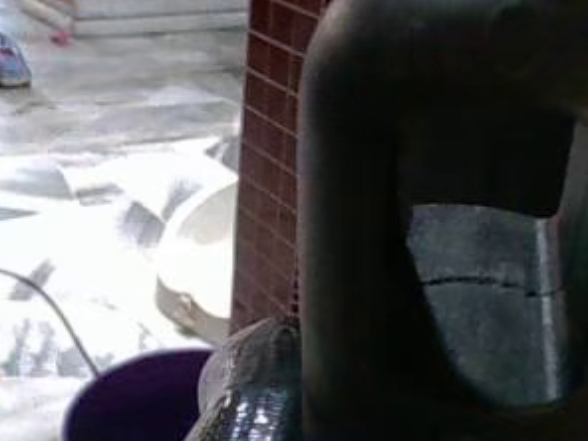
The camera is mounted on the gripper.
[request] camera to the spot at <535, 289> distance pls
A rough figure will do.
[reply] 7 cm
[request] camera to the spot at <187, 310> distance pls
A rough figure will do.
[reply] 148 cm
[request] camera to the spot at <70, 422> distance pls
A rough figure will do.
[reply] 82 cm
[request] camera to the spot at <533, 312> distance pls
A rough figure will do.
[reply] 6 cm
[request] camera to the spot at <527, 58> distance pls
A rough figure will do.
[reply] 7 cm
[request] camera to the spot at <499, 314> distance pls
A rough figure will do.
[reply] 6 cm
